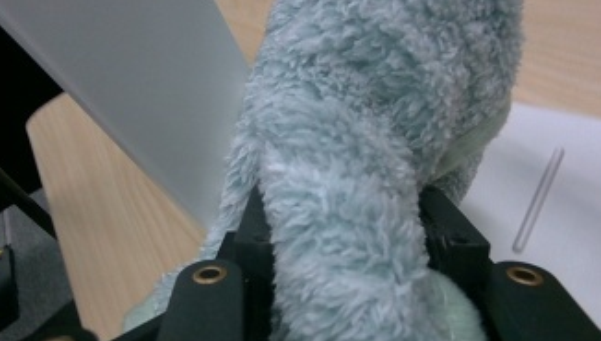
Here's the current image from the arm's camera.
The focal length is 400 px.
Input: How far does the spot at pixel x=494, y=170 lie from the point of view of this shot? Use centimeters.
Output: 19.2 centimeters
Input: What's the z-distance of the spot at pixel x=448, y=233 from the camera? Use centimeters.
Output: 7.9 centimeters
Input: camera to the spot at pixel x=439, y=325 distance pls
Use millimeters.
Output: 64 millimeters
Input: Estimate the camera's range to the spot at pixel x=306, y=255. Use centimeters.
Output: 7.1 centimeters
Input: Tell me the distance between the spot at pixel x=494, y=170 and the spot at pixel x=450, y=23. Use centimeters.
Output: 13.2 centimeters
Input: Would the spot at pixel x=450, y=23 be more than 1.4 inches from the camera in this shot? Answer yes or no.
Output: yes
